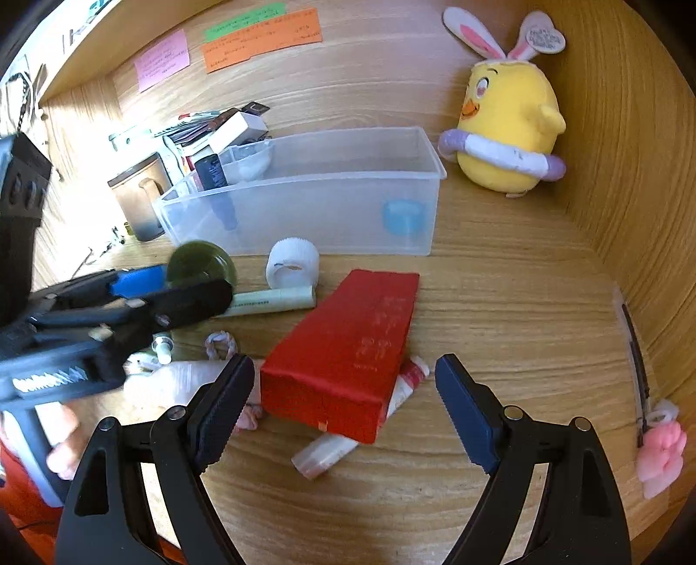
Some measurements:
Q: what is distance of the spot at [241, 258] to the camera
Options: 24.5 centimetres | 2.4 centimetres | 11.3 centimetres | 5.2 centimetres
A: 24.5 centimetres
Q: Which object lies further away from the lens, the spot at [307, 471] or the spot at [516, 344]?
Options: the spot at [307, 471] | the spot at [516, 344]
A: the spot at [516, 344]
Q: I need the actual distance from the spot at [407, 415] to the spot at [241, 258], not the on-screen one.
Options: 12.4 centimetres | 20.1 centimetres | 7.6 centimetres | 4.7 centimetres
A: 20.1 centimetres
